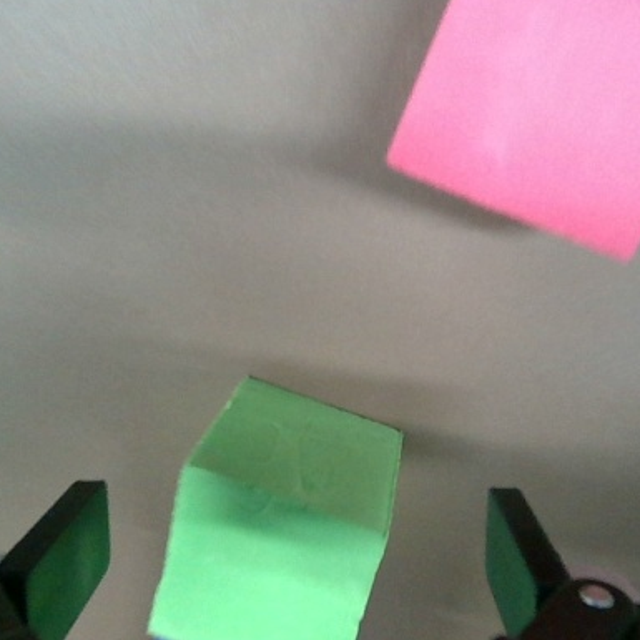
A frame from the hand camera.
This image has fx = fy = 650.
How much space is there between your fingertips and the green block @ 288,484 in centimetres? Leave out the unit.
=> 1.6
